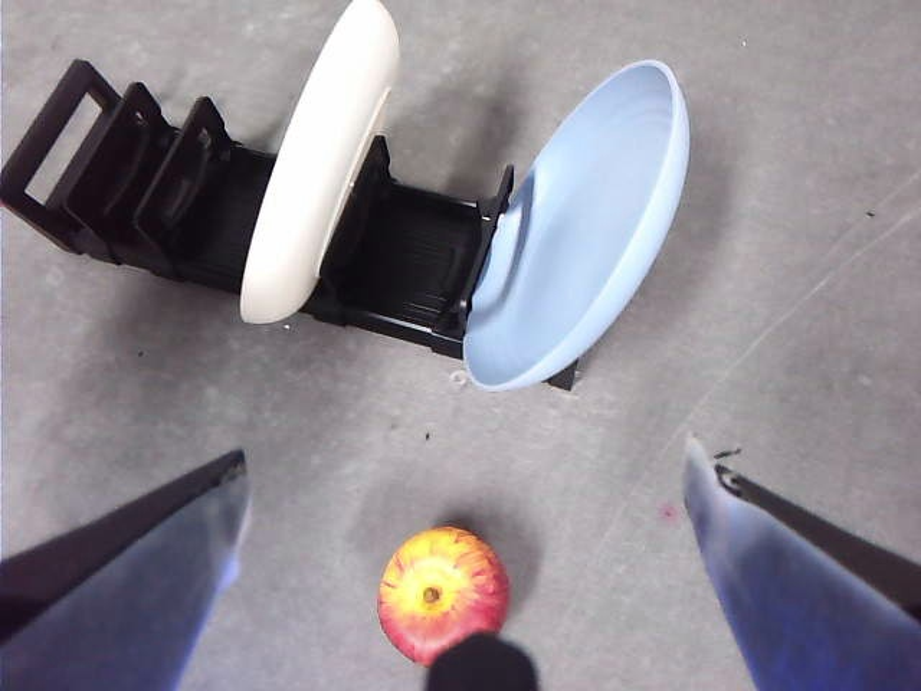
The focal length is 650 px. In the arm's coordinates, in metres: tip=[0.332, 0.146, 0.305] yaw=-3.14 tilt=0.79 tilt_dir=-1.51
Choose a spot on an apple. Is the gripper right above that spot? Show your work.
Apple: at (443, 595)
Going straight down, the gripper lands at: (493, 578)
Offset right in the picture ≈ -0.024 m
Offset up in the picture ≈ -0.013 m
Picture right, in the arm's axes = (cos(yaw), sin(yaw)) = (cos(-3.14), sin(-3.14)) = (-1.000, -0.002)
Picture up, in the arm's axes = (-sin(yaw), cos(yaw)) = (0.002, -1.000)
Move = offset right × picture right + offset up × picture up = -0.024 × (-1.000, -0.002) + (-0.013) × (0.002, -1.000) = (0.024, 0.013) m
Target = tip + move = (0.332, 0.146) + (0.024, 0.013) = (0.356, 0.159) m
Length of the move = √(0.024² + 0.013²) = 0.027 m
Lined up (within 0.02 m)? 0.027 ≥ 0.02, so no
